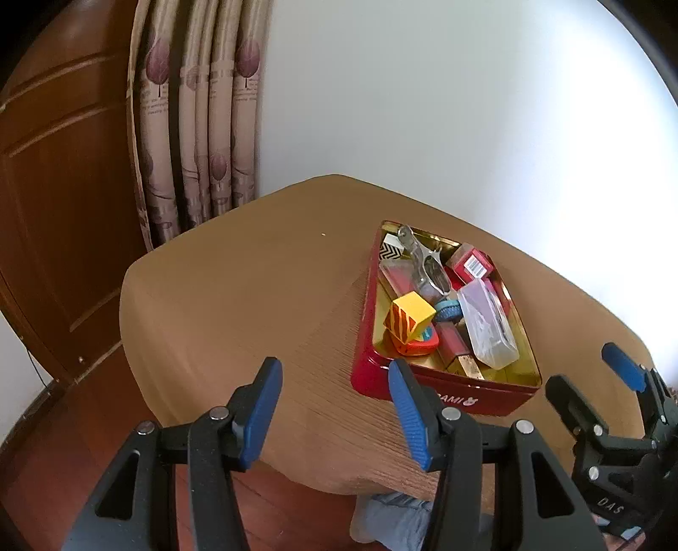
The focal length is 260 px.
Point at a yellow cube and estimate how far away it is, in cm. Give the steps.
Position in the image: (410, 314)
Edge pixels: (392, 334), (423, 299)
Span in pixels = sqrt((423 - 392)^2 + (334 - 299)^2) = 47 px
Physical span ≈ 4.3 cm
Depth = focal length * physical span / span in pixels = 260 * 4.3 / 47 = 23.8 cm
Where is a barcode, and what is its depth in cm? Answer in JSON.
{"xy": [471, 265], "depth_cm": 31.6}
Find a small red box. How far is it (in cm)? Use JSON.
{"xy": [504, 389], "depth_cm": 17.5}
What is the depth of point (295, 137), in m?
0.709
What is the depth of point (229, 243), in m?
0.363
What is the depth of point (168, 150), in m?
0.545
